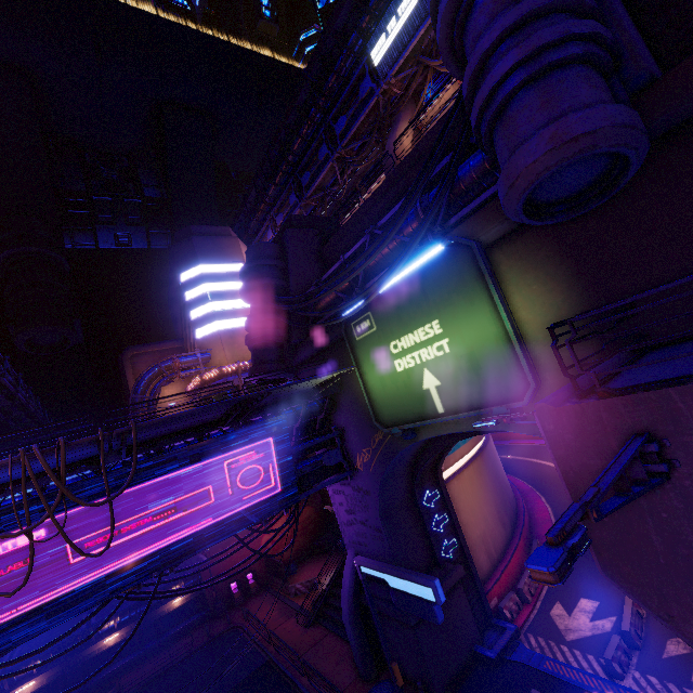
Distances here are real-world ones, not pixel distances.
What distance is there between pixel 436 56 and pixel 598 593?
40.0 metres

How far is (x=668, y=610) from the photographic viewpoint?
4820mm

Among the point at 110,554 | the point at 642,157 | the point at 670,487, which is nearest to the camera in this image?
the point at 670,487

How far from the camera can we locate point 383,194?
17.9 m

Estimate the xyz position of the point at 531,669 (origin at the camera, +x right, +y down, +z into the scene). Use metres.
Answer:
(8.73, 15.29, 16.39)

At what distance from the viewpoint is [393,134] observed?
3127 cm

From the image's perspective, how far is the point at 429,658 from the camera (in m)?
16.7

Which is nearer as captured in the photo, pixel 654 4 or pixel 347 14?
pixel 654 4

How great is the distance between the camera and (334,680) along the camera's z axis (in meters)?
19.5

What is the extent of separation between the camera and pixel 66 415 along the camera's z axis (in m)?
49.8

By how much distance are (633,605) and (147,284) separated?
77.5 metres

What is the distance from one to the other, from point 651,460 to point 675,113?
294 inches

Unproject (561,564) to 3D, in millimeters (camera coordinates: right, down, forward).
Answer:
(1683, 1708, 2713)

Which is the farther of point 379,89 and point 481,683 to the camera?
point 379,89

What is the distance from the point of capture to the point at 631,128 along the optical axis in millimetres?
6047

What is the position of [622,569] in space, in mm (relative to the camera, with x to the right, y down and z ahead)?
(4123, 3329, 5184)

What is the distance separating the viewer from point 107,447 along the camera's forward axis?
11.8 meters

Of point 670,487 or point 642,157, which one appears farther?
point 642,157

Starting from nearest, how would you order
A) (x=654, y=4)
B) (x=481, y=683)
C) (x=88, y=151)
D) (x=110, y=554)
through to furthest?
1. (x=654, y=4)
2. (x=110, y=554)
3. (x=481, y=683)
4. (x=88, y=151)

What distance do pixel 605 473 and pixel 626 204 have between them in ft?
24.8

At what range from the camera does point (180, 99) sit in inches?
2299

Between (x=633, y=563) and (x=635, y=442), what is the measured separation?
203 cm

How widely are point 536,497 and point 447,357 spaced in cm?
2940
